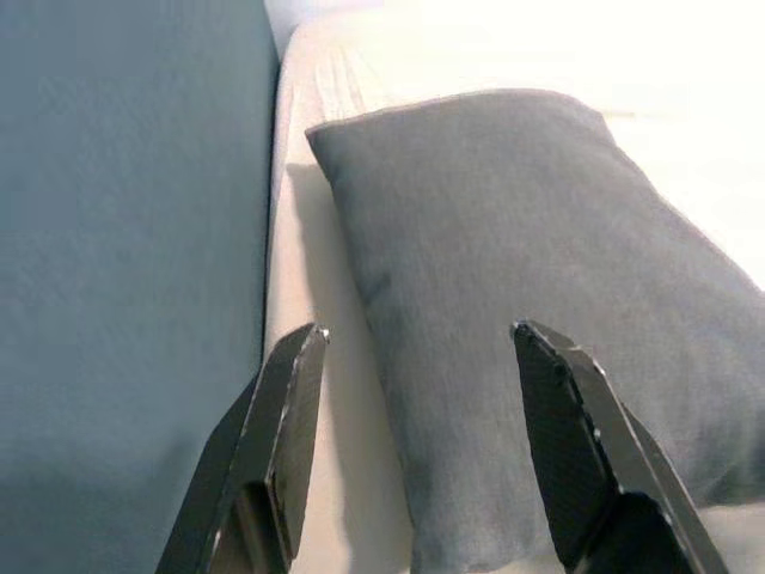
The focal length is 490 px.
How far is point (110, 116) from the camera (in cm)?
16.5
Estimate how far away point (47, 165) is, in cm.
13.1
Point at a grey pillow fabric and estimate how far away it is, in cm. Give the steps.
Location: (495, 208)
Opposite edges: (376, 354), (737, 268)
Size in pixels = sqrt((737 - 376)^2 + (354 - 268)^2) = 371 px
True size: about 19.9 cm
Distance = focal length * true size / size in pixels = 490 * 19.9 / 371 = 26.3 cm
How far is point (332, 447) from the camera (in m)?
0.294
